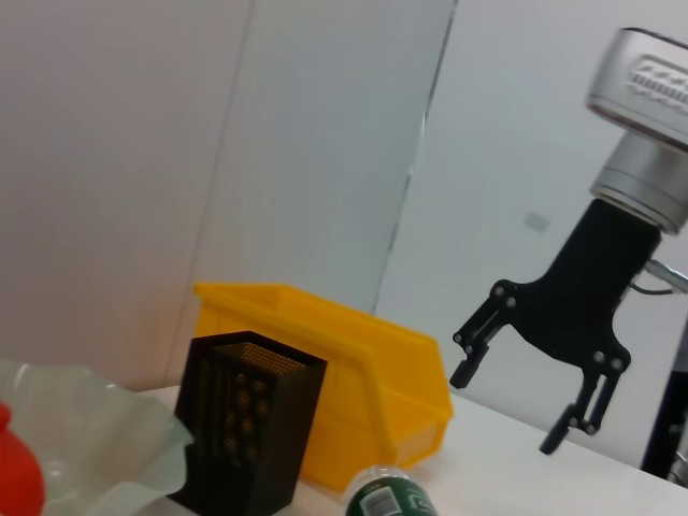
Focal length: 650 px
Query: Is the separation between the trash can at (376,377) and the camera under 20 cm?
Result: No
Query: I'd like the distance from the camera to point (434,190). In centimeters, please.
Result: Depth: 95.9 cm.
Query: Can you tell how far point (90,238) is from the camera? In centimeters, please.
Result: Looks like 53.7 cm.
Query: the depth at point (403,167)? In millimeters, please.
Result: Depth: 961 mm.
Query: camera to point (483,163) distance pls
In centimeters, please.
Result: I'd estimate 92.9 cm.
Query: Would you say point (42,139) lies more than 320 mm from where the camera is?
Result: Yes
